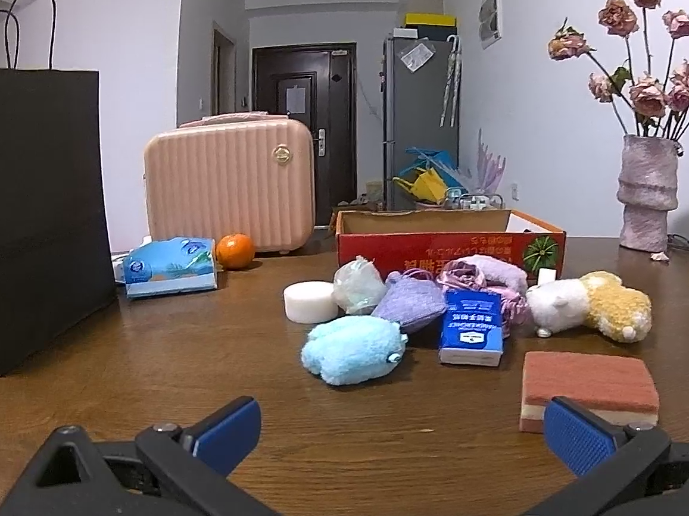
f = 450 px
Q1. If you swept your gaze across the photo from one side edge to the other, which edge, left or right, should you start from to reach the orange at (235, 250) as early as possible?
A1. Left.

Q2. Would sliding the tissue packet at (171, 265) a little leftward in the image bring it nearer to the blue tissue pack?
A2. No.

Q3. From the viewpoint of someone facing the lens, which side is the light blue plush on when compared to the red layered sponge at (588, 390), right or left?
A3. Right.

Q4. Is it accurate to tell a viewer of this photo that the tissue packet at (171, 265) sits on the left side of the light blue plush?
A4. Yes.

